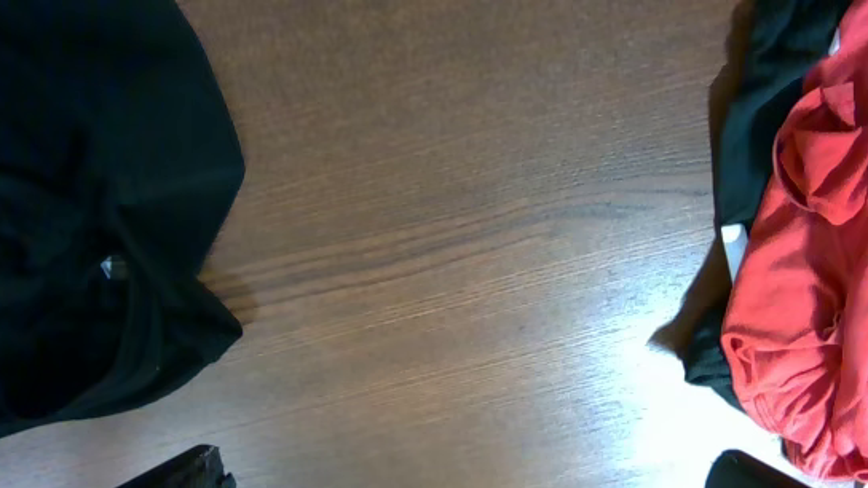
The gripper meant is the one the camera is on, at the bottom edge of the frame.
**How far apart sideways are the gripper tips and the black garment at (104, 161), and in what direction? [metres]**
0.192 left

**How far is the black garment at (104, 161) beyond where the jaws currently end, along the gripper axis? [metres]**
0.200

